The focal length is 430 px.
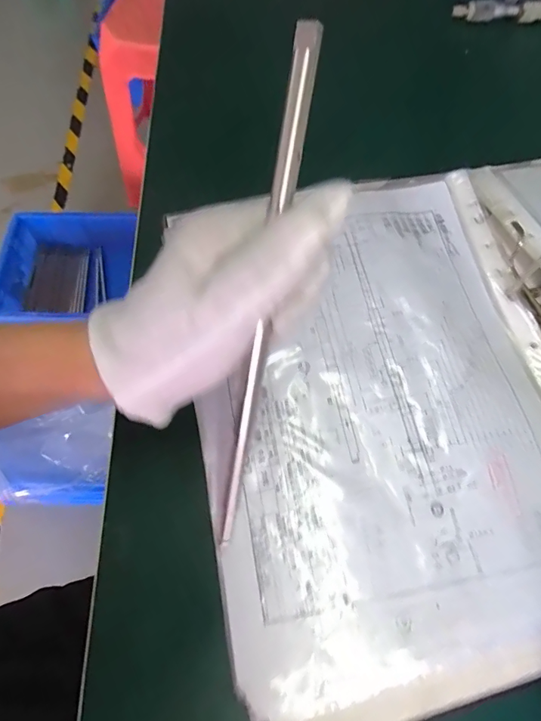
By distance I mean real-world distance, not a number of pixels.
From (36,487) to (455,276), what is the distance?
64.8 cm

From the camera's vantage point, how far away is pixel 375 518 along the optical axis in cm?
24.0

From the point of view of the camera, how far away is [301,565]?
229mm

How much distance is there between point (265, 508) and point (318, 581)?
1.82 inches

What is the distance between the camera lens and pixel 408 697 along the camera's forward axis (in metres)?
0.210

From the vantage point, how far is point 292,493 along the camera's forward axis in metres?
0.245

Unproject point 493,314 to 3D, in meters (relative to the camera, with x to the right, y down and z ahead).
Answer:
(0.154, -0.032, 0.295)

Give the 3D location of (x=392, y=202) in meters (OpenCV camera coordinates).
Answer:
(0.095, -0.123, 0.334)

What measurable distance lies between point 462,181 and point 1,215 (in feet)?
4.044

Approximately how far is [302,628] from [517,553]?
0.404 ft

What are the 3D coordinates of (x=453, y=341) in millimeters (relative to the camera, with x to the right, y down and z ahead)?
(122, -13, 285)

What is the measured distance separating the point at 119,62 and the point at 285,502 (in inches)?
40.91

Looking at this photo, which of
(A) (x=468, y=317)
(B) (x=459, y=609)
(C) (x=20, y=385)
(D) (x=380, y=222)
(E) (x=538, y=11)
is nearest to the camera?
(C) (x=20, y=385)

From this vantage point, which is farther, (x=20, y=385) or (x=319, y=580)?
(x=319, y=580)

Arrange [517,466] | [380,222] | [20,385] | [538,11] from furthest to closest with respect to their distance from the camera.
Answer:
[538,11]
[380,222]
[517,466]
[20,385]

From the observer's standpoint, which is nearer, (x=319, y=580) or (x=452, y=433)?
(x=319, y=580)

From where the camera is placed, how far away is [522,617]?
223 millimetres

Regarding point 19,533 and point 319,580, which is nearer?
point 319,580

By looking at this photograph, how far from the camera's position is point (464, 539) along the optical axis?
0.237m

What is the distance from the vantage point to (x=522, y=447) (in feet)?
0.838

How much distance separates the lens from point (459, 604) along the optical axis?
0.733 ft

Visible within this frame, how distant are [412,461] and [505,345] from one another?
0.107 m

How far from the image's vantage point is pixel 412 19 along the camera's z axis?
0.593 meters
